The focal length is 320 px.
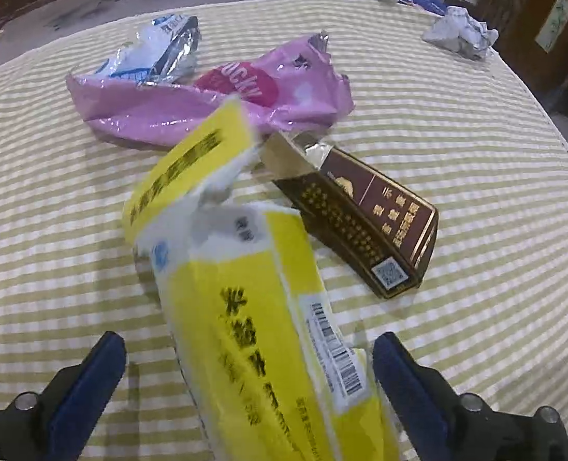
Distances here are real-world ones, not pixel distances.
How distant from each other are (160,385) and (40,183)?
0.135 meters

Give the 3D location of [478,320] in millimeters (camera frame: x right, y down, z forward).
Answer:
(105, 45, 142)

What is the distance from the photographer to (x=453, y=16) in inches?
9.42

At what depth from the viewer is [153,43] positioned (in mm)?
160

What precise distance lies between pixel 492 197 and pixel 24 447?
0.831 feet

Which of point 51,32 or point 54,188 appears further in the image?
point 51,32

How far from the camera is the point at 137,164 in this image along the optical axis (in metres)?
0.158

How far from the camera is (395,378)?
0.292ft

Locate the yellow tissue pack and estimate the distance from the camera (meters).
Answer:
[265, 356], 0.089 meters

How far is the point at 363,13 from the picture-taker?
26.3 centimetres

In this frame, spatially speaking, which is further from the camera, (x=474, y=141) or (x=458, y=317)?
(x=474, y=141)

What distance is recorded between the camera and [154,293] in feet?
0.423

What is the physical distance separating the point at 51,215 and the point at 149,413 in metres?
0.115

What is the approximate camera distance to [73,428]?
5.9 cm

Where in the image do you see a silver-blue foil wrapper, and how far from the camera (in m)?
[157,54], 0.159 m

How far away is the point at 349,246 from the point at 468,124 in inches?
6.68

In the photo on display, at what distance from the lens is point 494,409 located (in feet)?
0.395

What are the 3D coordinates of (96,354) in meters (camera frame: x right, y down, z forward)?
(-0.060, 0.040, 0.084)
